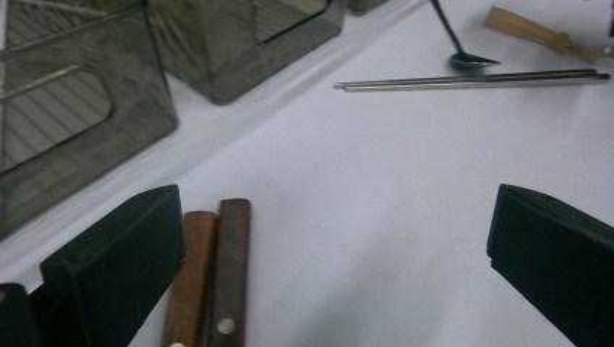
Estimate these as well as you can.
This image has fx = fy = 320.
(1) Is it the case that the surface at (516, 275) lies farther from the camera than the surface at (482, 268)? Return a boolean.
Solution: False
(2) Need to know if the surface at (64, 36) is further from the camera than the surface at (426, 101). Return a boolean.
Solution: False
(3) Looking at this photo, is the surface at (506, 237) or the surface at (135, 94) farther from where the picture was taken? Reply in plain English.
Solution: That's the surface at (135, 94).
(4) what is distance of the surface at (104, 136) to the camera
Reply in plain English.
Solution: Looks like 16.0 centimetres.
